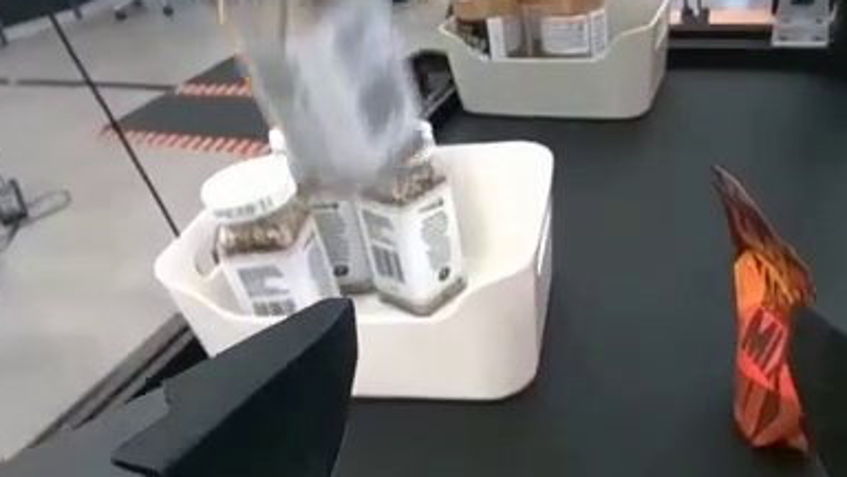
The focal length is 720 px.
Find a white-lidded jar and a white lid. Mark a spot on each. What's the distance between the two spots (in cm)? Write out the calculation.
White-lidded jar: at (270, 255), depth ≈ 35.9 cm
White lid: at (250, 188), depth ≈ 35.5 cm
Difference in the image plane ≈ 3.4 cm
Depth difference = 35.9 − 35.5 = 0.4 cm
Total distance = √(difference in the image plane² + depth difference²) = √(3.4² + 0.4²) = 3.4 cm
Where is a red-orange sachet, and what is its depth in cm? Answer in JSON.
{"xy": [766, 394], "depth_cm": 30.3}
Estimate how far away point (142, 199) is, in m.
2.506
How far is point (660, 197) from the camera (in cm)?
51.2
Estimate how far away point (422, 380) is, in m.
0.356
